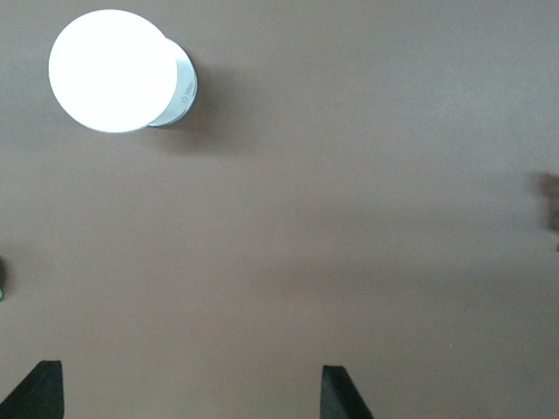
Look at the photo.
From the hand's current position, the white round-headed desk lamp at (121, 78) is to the left.
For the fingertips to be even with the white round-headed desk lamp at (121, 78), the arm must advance 25.3 centimeters.
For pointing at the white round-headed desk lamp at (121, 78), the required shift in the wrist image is up.
